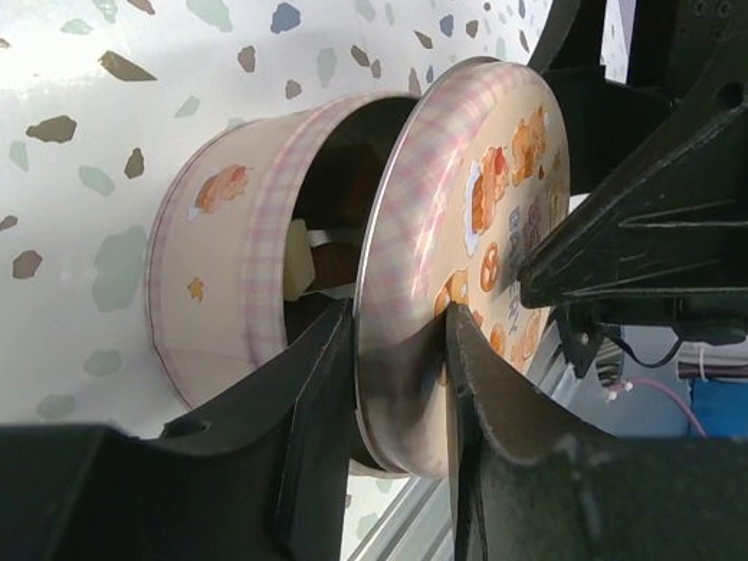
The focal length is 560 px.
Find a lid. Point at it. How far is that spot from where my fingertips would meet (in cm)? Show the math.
Where the fingertips would meet: pixel (398, 313), depth ~ 14.8 cm
Lid: pixel (475, 183), depth ~ 14.7 cm
Forward = object depth - fingertip depth = 14.7 - 14.8 = -0.1 cm
Right of the fingertips ~ 2.0 cm
Down from the fingertips ~ -3.4 cm
Distance = sqrt(forward**2 + right**2 + down**2) = sqrt((-0.1)**2 + 2.0**2 + (-3.4)**2) = 3.9 cm
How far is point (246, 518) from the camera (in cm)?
5.5
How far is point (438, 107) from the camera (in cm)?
14.2
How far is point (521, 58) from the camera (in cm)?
43.6
